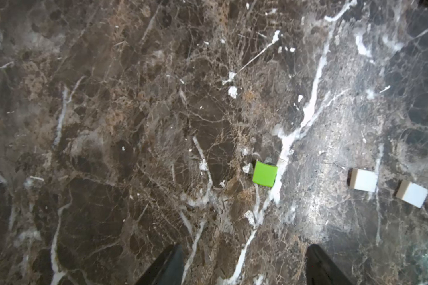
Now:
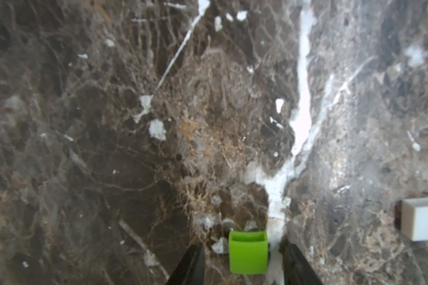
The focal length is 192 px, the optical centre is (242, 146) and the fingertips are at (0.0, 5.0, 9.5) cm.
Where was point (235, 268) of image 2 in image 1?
[255, 179]
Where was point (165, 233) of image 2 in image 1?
[218, 151]
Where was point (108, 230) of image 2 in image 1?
[184, 140]
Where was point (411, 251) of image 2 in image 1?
[353, 200]
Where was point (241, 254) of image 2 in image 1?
[262, 172]
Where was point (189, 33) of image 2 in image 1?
[264, 49]
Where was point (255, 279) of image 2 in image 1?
[262, 195]
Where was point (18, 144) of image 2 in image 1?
[151, 76]
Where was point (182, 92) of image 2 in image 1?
[252, 76]
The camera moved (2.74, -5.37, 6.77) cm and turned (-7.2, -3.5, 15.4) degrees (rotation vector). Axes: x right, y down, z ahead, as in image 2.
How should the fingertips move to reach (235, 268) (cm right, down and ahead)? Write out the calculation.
Same point in image 1: (255, 179)
Lens distortion: small
Corrected for the turn = (255, 179) rotated by (7.2, 3.5, -15.4) degrees = (272, 149)
Shift in y = 149 - 268 = -119 px
Pixels from centre = 149 - 146 = 3 px
Depth = (focal length × move down - pixels from centre × move ahead) / shift = (192 × (-5.37) - 3 × 6.77) / (-119) = (-1031.04 - 20.31) / (-119) = -1051.35 / (-119) = 8.8 cm
Right of the camera ≈ -0.3 cm
Down from the camera ≈ 5.3 cm
From the fingertips = (right, down, depth) - fingertips = (-0.3, 5.3, 8.8) - (0.0, 5.0, 9.5) = (-0.3, 0.3, -0.7) cm
Between the fingers? yes
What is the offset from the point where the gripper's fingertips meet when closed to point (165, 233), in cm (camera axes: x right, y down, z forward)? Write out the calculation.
Same point in image 1: (218, 151)
Lens distortion: small
Corrected for the turn = (218, 151) rotated by (7.2, 3.5, -15.4) degrees = (229, 132)
Shift in y = 132 - 233 = -101 px
Pixels from centre = 132 - 146 = -14 px
Depth = (focal length × move down - pixels from centre × move ahead) / shift = (192 × (-5.37) - (-14) × 6.77) / (-101) = (-1031.04 - (-94.78)) / (-101) = -936.26 / (-101) = 9.3 cm
Right of the camera ≈ -3.7 cm
Down from the camera ≈ 3.9 cm
From the fingertips = (right, down, depth) - fingertips = (-3.7, 3.9, 9.3) - (0.0, 5.0, 9.5) = (-3.7, -1.1, -0.2) cm
Between the fingers? maybe
